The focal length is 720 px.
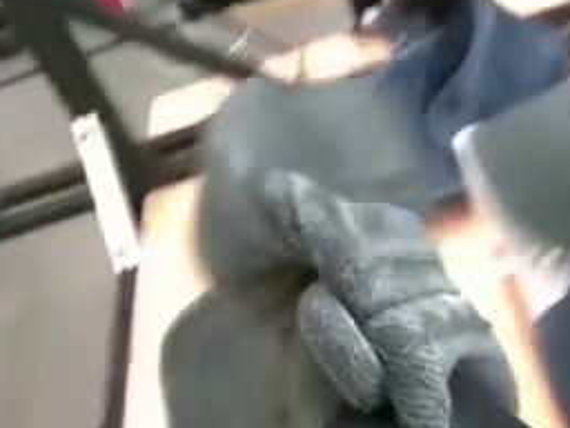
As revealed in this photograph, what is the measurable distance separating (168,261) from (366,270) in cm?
61.6

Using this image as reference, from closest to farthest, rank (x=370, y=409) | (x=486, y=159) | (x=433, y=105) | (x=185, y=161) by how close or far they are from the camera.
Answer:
(x=370, y=409) < (x=486, y=159) < (x=433, y=105) < (x=185, y=161)

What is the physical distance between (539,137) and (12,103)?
3096mm

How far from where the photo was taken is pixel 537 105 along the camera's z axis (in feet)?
1.207

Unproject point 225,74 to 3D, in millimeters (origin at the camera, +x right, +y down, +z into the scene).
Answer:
(-55, -133, 717)

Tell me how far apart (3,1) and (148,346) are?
1.046ft

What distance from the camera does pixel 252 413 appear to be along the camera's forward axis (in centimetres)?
51.8

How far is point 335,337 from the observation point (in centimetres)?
9.2

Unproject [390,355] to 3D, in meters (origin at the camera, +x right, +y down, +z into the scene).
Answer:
(0.013, 0.018, 0.088)

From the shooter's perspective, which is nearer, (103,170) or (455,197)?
(455,197)

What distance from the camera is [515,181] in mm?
352

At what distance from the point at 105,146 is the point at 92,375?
1.260 m

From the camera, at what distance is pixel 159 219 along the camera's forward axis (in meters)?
0.756

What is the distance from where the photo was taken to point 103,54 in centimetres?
69.6

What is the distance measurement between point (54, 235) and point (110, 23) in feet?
5.905

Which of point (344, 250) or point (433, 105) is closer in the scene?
point (344, 250)

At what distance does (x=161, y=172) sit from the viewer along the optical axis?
78.8cm

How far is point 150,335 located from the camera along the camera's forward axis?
63.7 centimetres

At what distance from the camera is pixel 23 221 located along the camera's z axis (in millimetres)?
818

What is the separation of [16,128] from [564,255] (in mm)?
2903

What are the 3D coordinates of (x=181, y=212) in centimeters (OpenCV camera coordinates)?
(-10.3, 0.0, 74.9)

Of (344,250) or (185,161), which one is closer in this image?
(344,250)

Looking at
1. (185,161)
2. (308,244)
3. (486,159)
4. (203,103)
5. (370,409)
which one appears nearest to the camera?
(370,409)
